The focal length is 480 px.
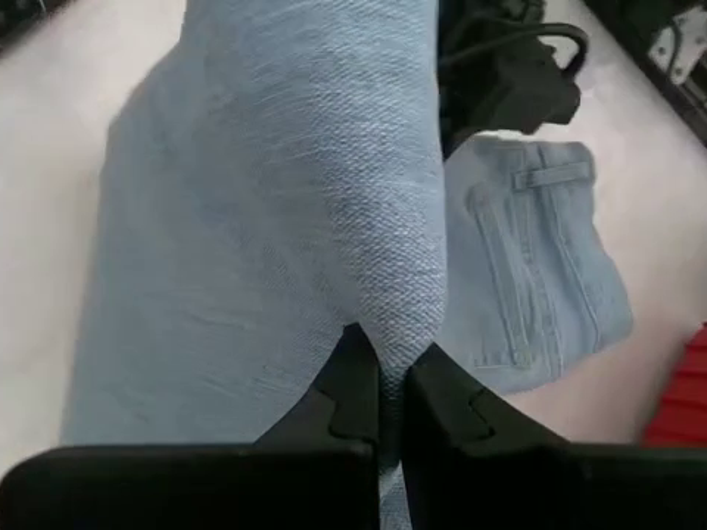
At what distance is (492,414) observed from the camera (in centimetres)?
6.6

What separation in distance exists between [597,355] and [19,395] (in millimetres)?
488

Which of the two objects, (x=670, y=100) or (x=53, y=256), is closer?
(x=53, y=256)

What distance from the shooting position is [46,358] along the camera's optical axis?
297 millimetres

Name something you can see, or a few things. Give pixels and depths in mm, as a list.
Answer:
- denim leg (395,280): 95 mm

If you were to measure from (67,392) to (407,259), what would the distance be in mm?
295

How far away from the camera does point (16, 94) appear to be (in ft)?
0.994

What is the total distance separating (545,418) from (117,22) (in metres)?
0.486

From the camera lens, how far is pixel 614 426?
47.3cm

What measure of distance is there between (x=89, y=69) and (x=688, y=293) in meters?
0.612

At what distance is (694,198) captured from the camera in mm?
549

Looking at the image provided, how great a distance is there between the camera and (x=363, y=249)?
0.320 feet

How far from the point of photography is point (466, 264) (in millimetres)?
401

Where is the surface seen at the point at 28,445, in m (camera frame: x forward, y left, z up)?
(0.288, 0.204, -0.114)

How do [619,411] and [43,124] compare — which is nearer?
[43,124]

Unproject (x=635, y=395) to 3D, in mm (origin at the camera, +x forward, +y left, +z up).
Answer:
(486, -284, -132)

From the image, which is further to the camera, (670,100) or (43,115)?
(670,100)

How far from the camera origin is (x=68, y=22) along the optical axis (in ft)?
1.049
